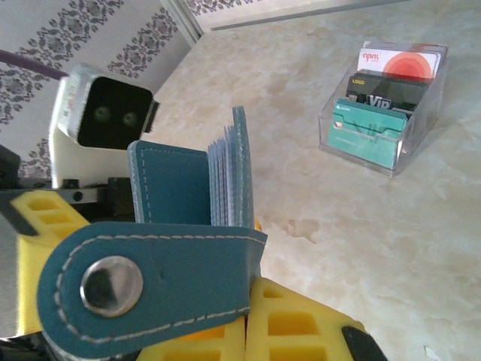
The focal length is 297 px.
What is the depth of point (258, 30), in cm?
66.2
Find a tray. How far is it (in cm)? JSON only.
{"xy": [328, 127], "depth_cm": 37.2}
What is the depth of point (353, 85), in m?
0.357
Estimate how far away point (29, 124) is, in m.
0.606
